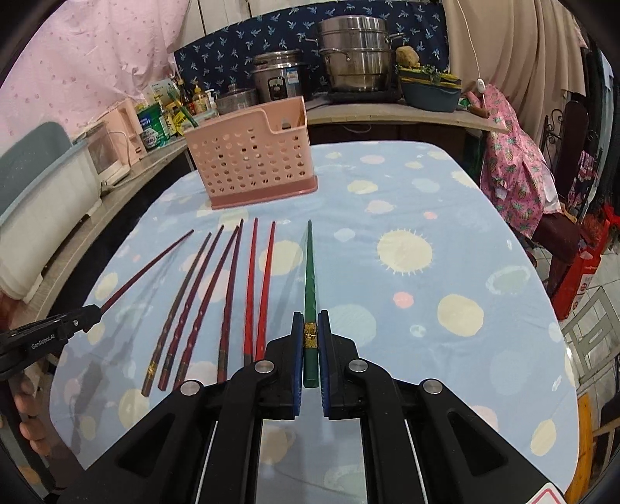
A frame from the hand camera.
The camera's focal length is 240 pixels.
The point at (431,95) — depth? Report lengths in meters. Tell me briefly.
The point at (431,95) is at a depth of 0.585 meters.

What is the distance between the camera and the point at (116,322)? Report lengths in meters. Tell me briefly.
The range from the camera to the point at (116,322) is 0.243 meters.

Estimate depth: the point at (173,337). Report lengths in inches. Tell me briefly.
The point at (173,337) is at a depth of 8.6 inches.

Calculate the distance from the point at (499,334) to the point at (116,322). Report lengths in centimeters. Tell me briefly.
The estimated distance from the point at (116,322) to the point at (499,334) is 44.7 centimeters.

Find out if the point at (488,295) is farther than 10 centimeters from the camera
yep

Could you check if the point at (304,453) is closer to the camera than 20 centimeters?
yep

